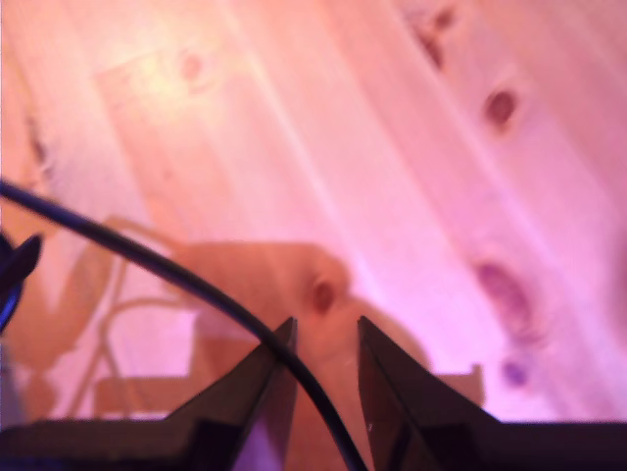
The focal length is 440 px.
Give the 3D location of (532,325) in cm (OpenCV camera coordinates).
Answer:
(10.9, 4.5, 22.8)

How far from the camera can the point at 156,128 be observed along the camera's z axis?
0.258 m

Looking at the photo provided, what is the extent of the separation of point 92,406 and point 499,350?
20.2cm

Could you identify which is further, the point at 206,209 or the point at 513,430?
the point at 206,209

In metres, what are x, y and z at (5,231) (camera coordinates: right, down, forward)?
(-0.169, -0.004, 0.239)

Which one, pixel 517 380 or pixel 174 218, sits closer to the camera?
pixel 517 380

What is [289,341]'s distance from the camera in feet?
0.374

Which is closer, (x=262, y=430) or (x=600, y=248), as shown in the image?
(x=262, y=430)

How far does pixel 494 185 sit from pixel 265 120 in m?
0.136

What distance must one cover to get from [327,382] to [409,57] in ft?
0.641

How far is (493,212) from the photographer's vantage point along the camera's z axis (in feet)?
0.803

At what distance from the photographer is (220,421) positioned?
0.076m

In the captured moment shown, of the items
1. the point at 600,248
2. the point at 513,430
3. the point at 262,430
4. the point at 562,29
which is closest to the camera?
the point at 513,430

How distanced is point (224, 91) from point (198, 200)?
7.0 cm

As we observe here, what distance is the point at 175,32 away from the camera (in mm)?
276

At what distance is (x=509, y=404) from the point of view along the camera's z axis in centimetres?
21.7

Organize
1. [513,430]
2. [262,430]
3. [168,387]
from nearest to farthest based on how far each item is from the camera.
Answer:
[513,430] < [262,430] < [168,387]

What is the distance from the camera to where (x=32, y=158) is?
9.92 inches

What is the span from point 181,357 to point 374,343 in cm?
14.2

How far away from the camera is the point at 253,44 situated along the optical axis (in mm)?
274

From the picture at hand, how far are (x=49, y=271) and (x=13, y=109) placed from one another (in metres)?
0.104

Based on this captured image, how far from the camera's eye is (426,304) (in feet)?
0.756

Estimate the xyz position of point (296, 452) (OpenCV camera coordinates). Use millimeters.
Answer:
(-11, 101, 210)
